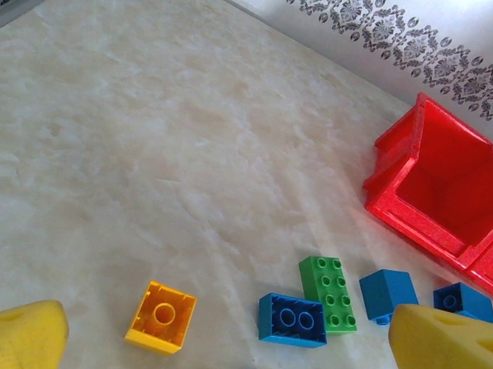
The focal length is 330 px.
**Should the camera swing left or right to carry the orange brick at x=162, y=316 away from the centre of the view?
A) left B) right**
B)

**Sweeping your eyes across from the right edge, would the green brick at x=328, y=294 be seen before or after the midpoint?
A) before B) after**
A)

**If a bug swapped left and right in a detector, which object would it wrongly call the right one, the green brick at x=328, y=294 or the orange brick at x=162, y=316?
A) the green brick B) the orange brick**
B)

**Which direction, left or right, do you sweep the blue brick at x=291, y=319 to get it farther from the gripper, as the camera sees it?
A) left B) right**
B)

